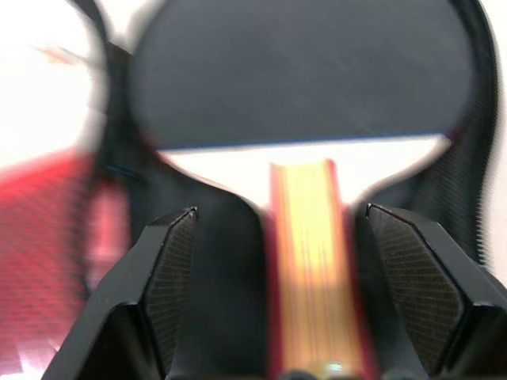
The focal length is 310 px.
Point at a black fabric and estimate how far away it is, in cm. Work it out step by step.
Position in the image: (291, 90)
Opposite edges: (131, 74), (475, 74)
Size in pixels = 475 - 131 = 344 px
Physical size ≈ 16.6 cm
Distance = focal length * physical size / size in pixels = 310 * 16.6 / 344 = 15.0 cm
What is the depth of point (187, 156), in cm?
13.9
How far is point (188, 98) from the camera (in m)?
0.150
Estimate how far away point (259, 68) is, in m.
0.150
